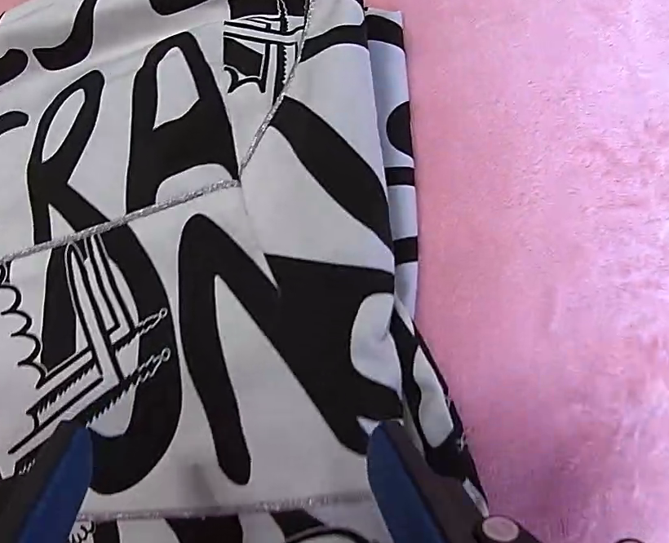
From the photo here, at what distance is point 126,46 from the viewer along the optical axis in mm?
205

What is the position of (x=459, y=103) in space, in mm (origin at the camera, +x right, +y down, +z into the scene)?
(56, -71, 202)

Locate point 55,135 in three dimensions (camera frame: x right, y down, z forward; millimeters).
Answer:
(-116, -60, 184)

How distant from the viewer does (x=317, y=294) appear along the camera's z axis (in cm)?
15.6

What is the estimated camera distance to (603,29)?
7.62 inches

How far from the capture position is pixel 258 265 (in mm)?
160

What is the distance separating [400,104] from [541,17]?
0.284ft

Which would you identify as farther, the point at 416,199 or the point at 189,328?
the point at 416,199

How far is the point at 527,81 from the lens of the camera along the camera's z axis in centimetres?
19.7

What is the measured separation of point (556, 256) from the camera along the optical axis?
18.4cm

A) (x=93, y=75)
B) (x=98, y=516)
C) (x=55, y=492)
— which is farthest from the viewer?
(x=93, y=75)

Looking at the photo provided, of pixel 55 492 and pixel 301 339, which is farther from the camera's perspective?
pixel 301 339

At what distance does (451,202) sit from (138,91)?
134 millimetres

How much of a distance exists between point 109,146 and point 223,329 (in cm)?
8.9

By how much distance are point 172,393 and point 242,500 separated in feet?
0.141

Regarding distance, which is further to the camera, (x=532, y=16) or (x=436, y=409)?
(x=532, y=16)

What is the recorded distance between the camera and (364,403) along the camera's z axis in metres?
0.148

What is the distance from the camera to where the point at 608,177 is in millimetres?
185

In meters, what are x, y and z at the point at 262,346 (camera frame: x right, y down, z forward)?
(-0.022, 0.024, 0.155)

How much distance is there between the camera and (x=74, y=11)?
0.196 metres

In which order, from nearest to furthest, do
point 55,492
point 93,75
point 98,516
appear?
point 55,492 → point 98,516 → point 93,75

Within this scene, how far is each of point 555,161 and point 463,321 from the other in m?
0.077
